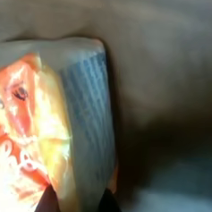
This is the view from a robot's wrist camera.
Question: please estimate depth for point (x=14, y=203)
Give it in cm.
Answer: 10.3 cm

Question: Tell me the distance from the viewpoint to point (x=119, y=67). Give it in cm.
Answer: 7.8 cm

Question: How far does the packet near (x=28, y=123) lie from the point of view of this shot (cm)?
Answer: 8.0 cm

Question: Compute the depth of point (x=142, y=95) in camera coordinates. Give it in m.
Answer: 0.079 m

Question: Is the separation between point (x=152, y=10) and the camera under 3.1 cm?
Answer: nope

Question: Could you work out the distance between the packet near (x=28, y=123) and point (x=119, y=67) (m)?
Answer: 0.029 m

